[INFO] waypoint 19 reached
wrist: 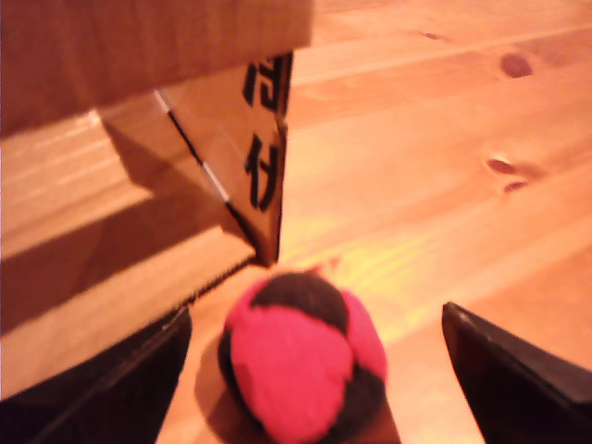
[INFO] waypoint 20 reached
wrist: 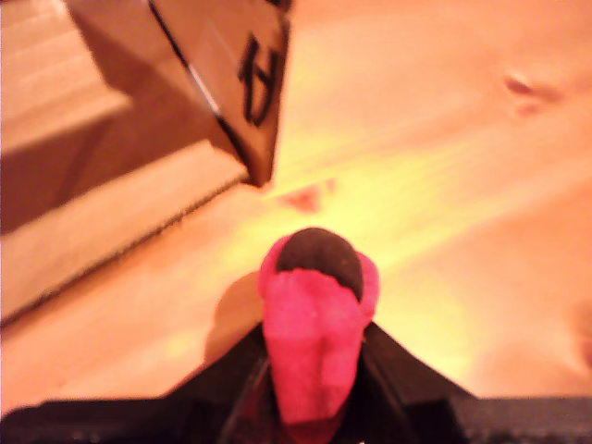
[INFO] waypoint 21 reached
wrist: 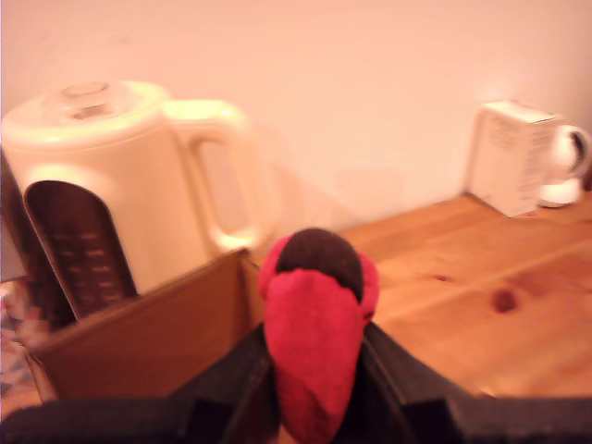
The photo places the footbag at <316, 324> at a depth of 8 cm.
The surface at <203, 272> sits 30 cm from the camera.
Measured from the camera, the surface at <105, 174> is 31 cm away.
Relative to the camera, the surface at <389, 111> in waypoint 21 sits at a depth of 56 cm.
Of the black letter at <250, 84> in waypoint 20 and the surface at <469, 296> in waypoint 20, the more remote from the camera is the surface at <469, 296> in waypoint 20.
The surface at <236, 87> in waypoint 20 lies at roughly 15 cm from the camera.
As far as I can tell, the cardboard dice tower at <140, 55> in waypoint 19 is 9 cm from the camera.
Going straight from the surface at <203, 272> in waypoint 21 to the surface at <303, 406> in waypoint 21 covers 22 cm.
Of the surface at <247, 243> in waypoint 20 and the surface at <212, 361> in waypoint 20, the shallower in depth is the surface at <212, 361> in waypoint 20.
